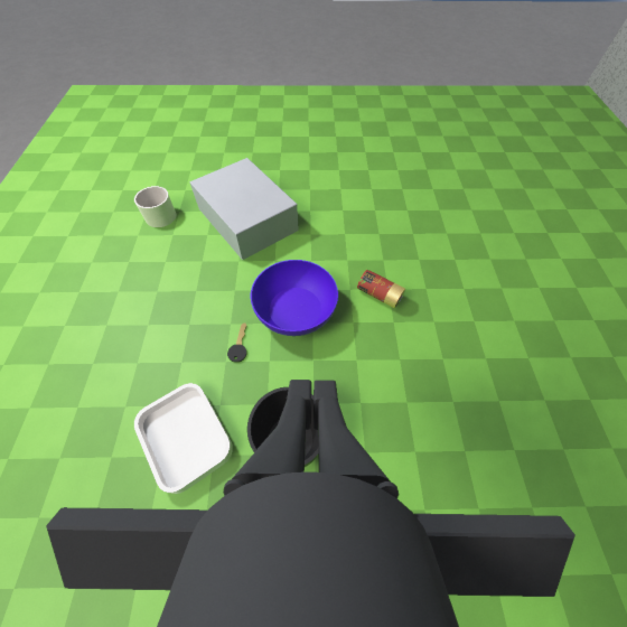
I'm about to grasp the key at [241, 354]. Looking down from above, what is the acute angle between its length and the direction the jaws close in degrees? 75
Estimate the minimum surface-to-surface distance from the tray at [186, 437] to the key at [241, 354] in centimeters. 4.1
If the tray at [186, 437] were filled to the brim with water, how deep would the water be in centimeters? 1.2
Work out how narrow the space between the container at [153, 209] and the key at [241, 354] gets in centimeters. 19.9
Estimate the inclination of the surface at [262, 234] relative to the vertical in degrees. 0
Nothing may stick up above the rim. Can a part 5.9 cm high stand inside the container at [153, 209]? No
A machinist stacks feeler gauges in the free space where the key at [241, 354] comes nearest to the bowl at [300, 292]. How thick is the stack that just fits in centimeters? 2.0
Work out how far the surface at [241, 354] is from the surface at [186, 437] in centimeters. 9.5
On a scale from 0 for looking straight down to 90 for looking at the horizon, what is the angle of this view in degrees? 32
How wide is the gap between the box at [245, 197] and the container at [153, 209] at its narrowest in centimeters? 3.2
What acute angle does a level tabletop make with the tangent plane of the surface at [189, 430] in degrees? 0
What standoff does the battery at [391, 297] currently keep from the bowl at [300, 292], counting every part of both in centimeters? 3.2
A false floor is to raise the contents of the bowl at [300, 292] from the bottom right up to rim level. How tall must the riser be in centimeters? 3.1
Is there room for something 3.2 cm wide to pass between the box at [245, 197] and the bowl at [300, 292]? Yes
